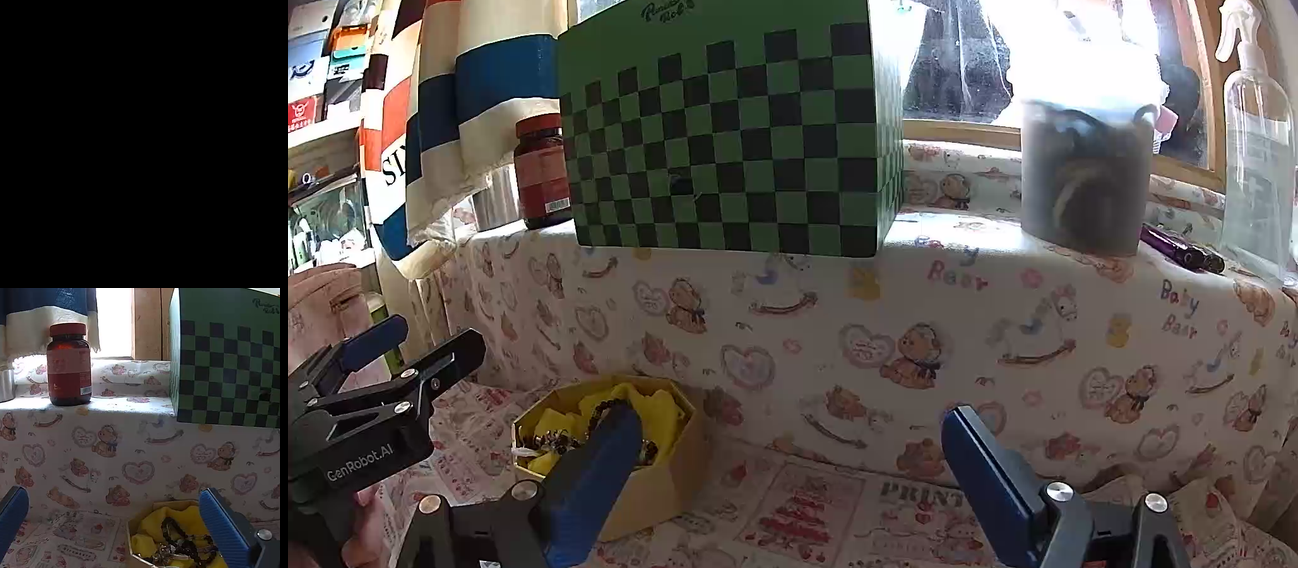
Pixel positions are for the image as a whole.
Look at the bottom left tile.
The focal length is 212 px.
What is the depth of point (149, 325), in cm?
33.7
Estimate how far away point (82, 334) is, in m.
0.245
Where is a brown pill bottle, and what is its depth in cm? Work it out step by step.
Pixel: (70, 367)
Edge pixels: (46, 365), (90, 363)
Apparent size = sqrt((90 - 46)^2 + (365 - 363)^2) = 44 px
Physical size: about 5.4 cm
Distance = focal length * physical size / apparent size = 212 * 5.4 / 44 = 26.0 cm
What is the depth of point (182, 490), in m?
0.234
